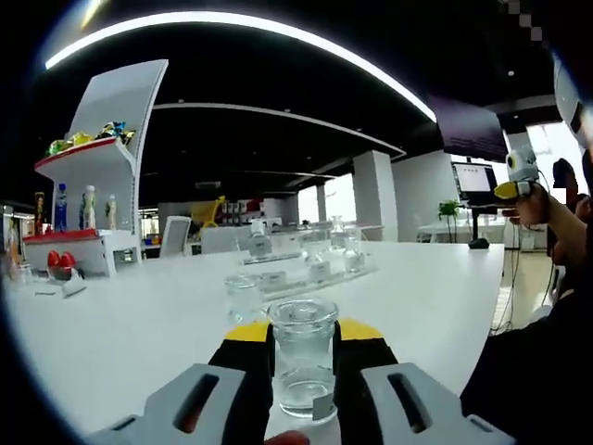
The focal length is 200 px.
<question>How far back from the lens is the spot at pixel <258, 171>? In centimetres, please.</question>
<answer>538.8 cm.</answer>
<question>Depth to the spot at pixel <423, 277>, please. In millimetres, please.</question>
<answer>371 mm.</answer>
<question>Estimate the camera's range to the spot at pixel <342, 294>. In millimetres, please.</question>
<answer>356 mm.</answer>
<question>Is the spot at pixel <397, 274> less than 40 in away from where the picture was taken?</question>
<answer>Yes.</answer>
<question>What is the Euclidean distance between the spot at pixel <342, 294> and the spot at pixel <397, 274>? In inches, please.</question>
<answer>6.9 in.</answer>
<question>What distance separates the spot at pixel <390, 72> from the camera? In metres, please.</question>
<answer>1.664 m.</answer>
